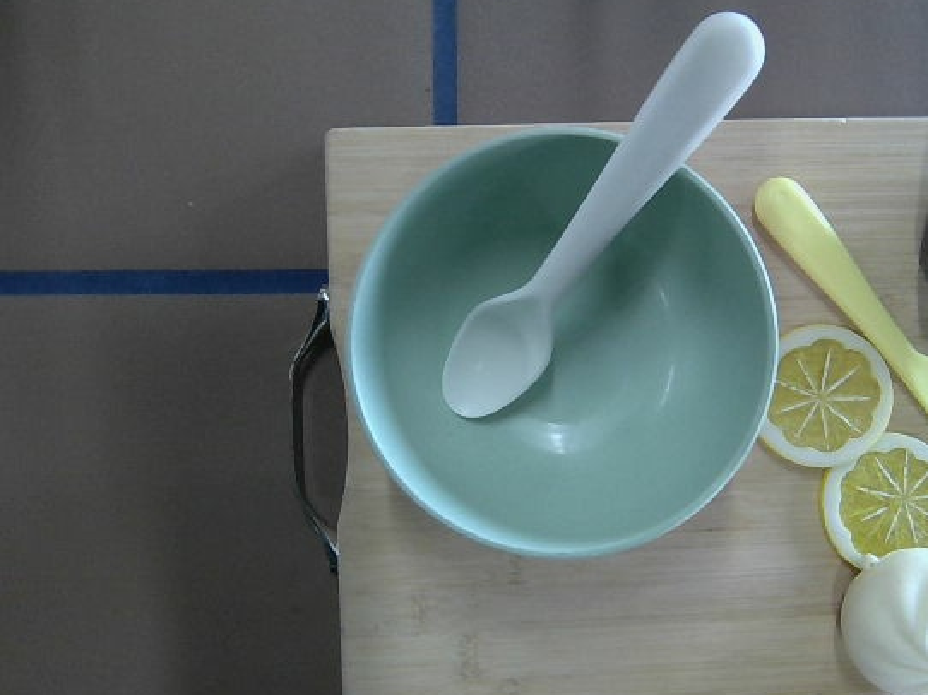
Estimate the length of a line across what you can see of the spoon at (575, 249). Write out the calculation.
True span ~ 16.0 cm
Edges: (454, 411), (748, 19)
Span in pixels = sqrt((748 - 454)**2 + (411 - 19)**2) = 490 px
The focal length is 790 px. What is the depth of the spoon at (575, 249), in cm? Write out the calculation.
Distance = focal length * true span / span in pixels = 790 * 16.0 / 490 = 25.8 cm
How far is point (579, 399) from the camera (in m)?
0.299
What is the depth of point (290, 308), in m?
0.331
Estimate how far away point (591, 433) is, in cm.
29.5
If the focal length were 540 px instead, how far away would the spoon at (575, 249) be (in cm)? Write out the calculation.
Distance = focal length * true span / span in pixels = 540 * 16.0 / 490 = 17.6 cm
